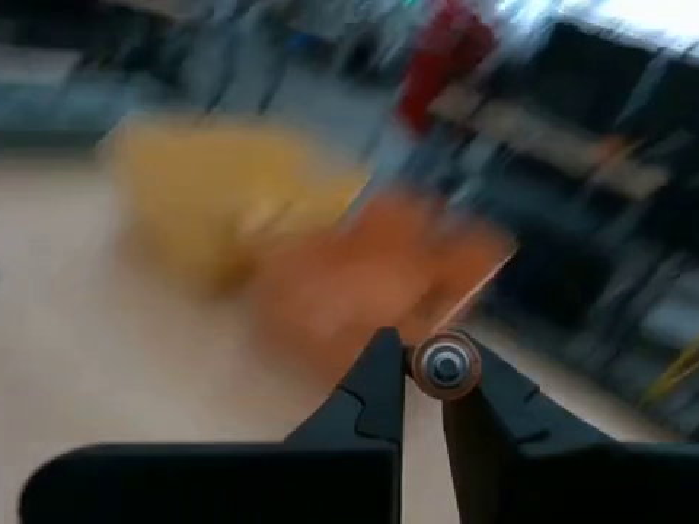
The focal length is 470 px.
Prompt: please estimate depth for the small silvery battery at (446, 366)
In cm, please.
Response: 8.1

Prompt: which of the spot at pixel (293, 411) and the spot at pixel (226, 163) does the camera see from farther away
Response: spot at pixel (226, 163)

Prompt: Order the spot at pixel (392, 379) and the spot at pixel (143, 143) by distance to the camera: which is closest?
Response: spot at pixel (392, 379)

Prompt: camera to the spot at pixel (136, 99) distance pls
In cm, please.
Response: 53.1

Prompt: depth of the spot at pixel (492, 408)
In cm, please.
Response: 6.7

